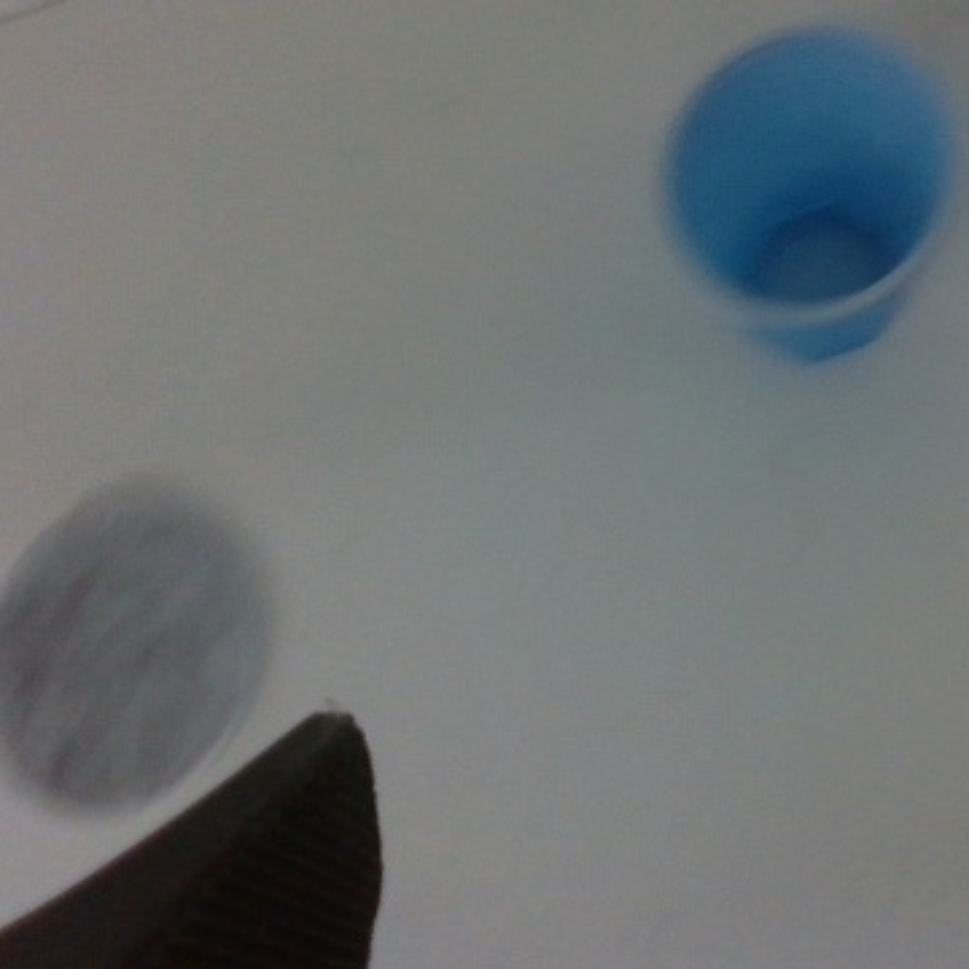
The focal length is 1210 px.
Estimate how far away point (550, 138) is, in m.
0.384
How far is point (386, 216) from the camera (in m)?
0.389
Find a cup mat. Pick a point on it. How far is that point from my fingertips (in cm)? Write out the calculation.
Where the fingertips would meet: at (735, 819), depth ≈ 11.9 cm
Cup mat: at (117, 641), depth ≈ 37.6 cm
Forward = object depth - fingertip depth = 37.6 - 11.9 = 25.7 cm
Right of the fingertips ≈ -17.5 cm
Down from the fingertips ≈ 1.4 cm
Straight-line distance = sqrt(forward^2 + right^2 + down^2) = sqrt(25.7^2 + (-17.5)^2 + 1.4^2) = 31.1 cm
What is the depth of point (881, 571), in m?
0.337
